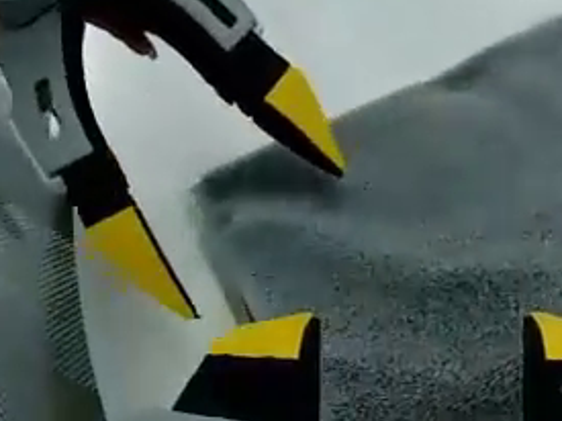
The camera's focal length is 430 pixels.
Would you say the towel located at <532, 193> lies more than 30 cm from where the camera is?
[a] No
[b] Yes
a
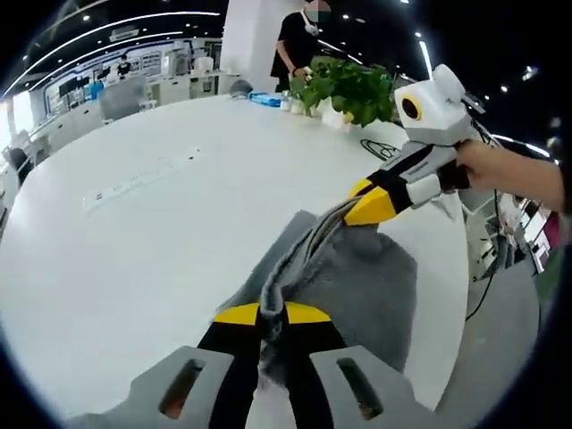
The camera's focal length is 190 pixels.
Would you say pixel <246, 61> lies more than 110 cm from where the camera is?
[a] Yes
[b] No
a
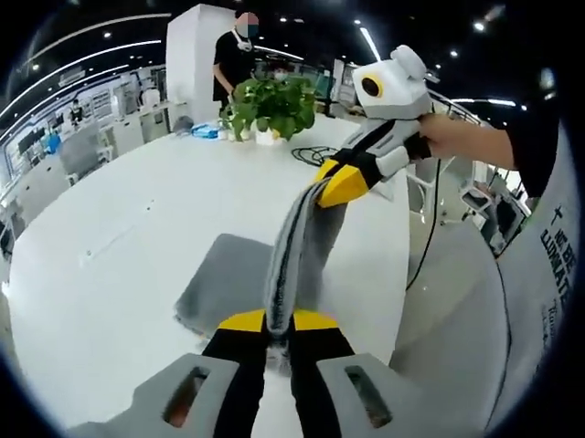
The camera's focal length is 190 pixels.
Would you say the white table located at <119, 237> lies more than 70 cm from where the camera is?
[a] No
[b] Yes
a
